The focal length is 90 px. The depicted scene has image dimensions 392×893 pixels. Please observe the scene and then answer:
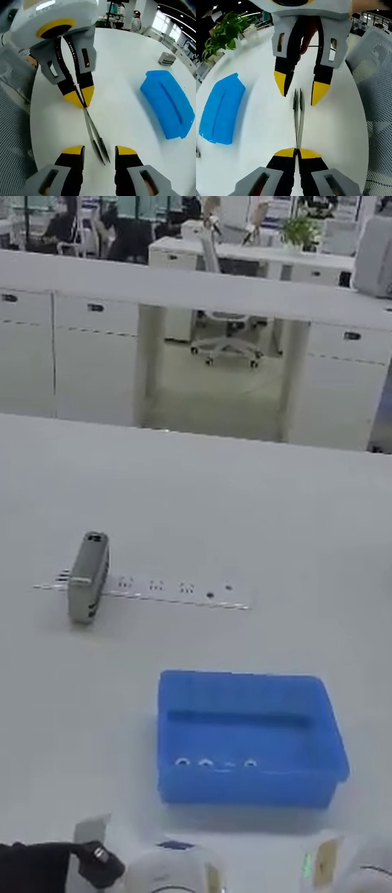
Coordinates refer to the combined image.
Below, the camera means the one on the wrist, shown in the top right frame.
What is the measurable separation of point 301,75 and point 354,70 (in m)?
0.155

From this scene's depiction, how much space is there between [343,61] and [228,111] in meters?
0.214

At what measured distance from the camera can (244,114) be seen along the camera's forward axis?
0.165 meters

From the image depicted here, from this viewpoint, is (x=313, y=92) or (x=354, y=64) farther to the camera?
(x=354, y=64)

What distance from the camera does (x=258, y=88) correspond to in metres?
0.198

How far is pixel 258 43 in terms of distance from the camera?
0.435m

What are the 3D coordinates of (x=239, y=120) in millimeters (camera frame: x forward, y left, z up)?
(157, 120, -47)

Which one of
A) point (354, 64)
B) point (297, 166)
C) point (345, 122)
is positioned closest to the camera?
point (297, 166)

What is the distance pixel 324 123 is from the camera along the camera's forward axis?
128 mm

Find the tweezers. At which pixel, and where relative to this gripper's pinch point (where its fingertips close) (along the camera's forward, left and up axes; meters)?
(301, 118), offset (0.031, -0.004, 0.035)

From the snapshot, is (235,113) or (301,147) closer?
(301,147)

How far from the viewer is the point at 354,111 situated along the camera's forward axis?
128mm

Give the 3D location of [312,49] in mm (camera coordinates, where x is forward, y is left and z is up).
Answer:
(263, -62, 171)

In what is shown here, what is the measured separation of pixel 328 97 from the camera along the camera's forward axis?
15.3 cm

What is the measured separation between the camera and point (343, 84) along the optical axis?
16.3 centimetres

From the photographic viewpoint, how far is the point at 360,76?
0.559 ft

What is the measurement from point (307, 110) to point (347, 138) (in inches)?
3.33

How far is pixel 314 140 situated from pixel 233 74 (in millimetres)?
229
